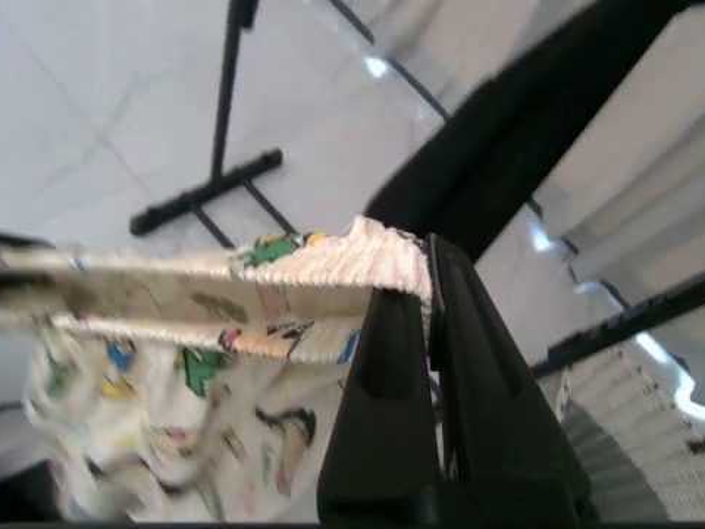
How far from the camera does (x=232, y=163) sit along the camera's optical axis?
119.2 cm

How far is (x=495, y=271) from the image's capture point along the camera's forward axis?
4.276 ft

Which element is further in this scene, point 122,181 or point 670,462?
point 122,181

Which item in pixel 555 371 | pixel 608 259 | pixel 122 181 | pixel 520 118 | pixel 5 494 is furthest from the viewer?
pixel 608 259

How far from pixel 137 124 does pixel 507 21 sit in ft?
3.241

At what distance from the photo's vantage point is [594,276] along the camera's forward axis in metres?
1.323

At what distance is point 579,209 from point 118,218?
116.6cm

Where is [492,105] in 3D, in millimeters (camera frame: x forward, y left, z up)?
(382, -114, 130)

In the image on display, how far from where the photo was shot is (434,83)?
1510 mm

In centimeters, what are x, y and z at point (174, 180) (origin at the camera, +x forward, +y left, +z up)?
(111.7, 40.7, 19.4)

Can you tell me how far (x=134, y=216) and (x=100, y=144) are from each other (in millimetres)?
205

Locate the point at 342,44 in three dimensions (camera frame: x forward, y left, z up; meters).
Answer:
(1.554, 0.030, 0.716)

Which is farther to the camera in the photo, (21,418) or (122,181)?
(122,181)

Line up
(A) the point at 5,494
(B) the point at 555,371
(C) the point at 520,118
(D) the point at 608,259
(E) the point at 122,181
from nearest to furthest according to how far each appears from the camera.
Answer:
(C) the point at 520,118 → (A) the point at 5,494 → (B) the point at 555,371 → (E) the point at 122,181 → (D) the point at 608,259

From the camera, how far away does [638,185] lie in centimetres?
116.7

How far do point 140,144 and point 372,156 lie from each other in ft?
1.949

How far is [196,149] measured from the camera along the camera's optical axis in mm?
1175

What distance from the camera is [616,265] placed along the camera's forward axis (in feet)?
4.185

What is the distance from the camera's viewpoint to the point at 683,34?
3.295 ft

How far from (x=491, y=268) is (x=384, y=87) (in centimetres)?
67.7

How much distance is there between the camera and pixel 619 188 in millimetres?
1204

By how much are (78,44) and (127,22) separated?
0.501 feet

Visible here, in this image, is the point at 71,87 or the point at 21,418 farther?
the point at 71,87
